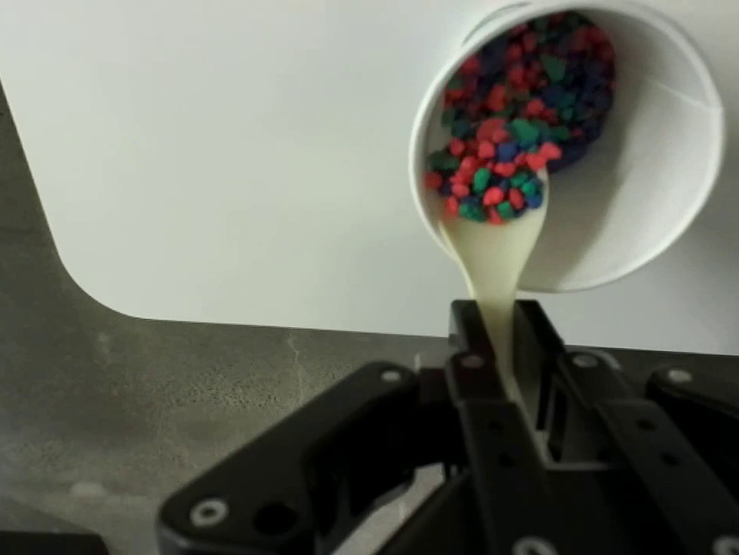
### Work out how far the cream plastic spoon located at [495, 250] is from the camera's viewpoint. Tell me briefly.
Roughly 17.2 cm from the viewpoint.

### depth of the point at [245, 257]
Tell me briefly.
Looks like 32.7 cm.

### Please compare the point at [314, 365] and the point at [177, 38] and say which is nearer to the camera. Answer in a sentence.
The closer one is the point at [177, 38].

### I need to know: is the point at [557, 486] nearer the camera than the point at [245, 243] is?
yes

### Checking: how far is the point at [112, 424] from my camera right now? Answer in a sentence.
The point at [112, 424] sits about 167.3 cm away.

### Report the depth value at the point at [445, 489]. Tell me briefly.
About 9.2 cm.

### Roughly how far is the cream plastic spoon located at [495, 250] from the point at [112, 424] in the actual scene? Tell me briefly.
Just about 174.7 cm.

